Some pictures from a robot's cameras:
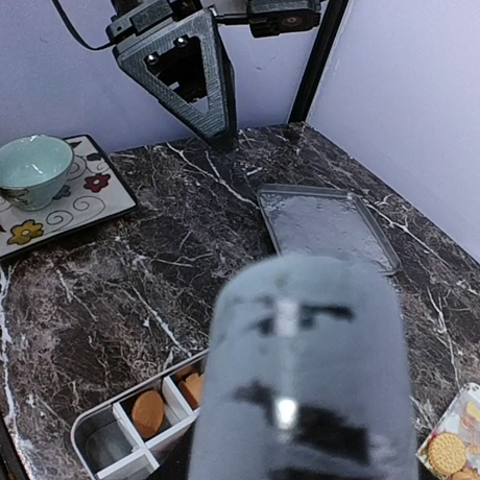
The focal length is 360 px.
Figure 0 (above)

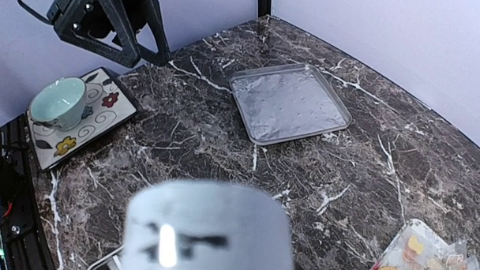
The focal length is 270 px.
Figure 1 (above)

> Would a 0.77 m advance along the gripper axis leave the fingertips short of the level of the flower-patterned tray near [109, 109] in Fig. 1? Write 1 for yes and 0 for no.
0
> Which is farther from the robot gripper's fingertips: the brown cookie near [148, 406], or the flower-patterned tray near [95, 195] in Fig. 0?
The flower-patterned tray.
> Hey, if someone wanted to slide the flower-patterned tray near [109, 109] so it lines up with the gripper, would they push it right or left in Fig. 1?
Right.
